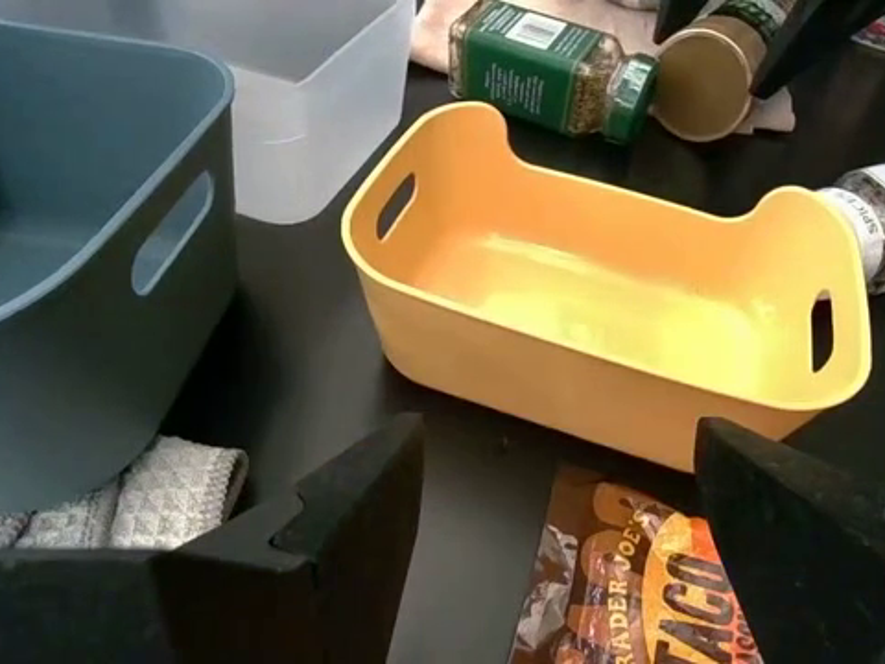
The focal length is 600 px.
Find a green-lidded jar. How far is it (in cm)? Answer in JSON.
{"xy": [541, 65], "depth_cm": 30.0}
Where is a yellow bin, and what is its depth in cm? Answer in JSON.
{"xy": [592, 307], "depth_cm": 24.2}
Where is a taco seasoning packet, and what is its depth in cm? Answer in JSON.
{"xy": [629, 598], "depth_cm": 16.7}
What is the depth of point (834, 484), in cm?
7.5
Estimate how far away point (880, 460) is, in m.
0.21
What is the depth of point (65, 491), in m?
0.15
